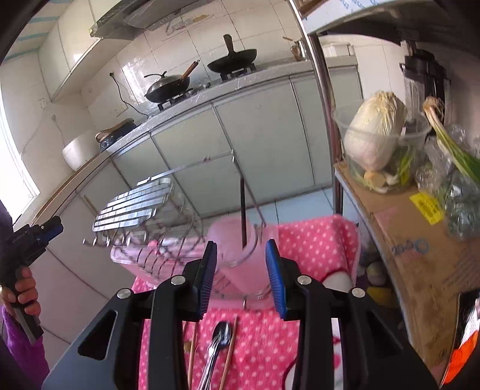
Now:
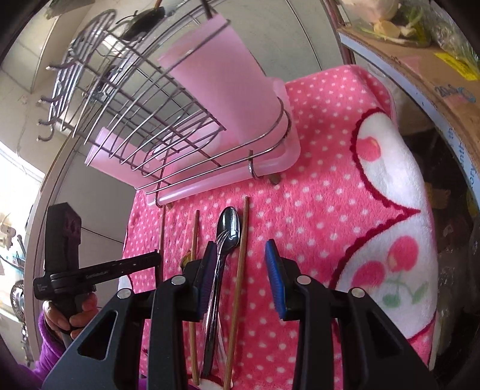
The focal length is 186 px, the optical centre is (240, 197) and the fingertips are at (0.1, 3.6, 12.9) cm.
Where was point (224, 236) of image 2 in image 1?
[218, 340]
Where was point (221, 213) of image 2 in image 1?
[218, 323]
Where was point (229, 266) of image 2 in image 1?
[220, 356]
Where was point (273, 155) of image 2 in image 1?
[260, 299]
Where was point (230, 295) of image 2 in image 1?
[219, 373]
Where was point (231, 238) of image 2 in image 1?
[223, 343]
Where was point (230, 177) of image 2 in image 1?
[228, 305]
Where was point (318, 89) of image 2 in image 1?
[302, 242]
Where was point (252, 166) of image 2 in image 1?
[245, 303]
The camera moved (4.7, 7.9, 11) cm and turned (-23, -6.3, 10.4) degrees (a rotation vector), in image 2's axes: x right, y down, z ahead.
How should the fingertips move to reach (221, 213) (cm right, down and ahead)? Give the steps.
In image 1: (218, 323)
Lens distortion: large, but it mostly cancels out here
With the camera's turn undone = (218, 323) rotated by (23, 6.3, -10.4) degrees = (254, 234)
Parallax in x = 254 - 221 = 33 px
Pixels from centre = 254 - 240 = 14 px
Depth = (focal length * move right - pixels from centre * move ahead) / parallax = (186 * 4.7 - 14 * 11) / 33 = (874.2 - 154) / 33 = 720.2 / 33 = 21.8 cm
Right of the camera = (x - centre x) * depth / focal length = (221 - 240) * 21.8 / 186 = -2.2 cm
Down from the camera = (y - centre y) * depth / focal length = (213 - 197) * 21.8 / 186 = 1.9 cm
Offset = (right, down, depth) - fingertips = (-2.2, 1.9, 21.8) - (0.1, 3.6, 12.9) = (-2.3, -1.7, 8.9) cm
If I closed now, would that point be between the fingertips? no
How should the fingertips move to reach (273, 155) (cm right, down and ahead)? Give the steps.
In image 1: (260, 299)
Lens distortion: too large to triangulate
Estimated depth ≈ 17.8 cm
Right of the camera ≈ 3.2 cm
Down from the camera ≈ -4.2 cm
Offset = (right, down, depth) - fingertips = (3.2, -4.2, 17.8) - (0.1, 3.6, 12.9) = (3.1, -7.8, 4.9) cm
If I closed now, would that point be between the fingertips? no
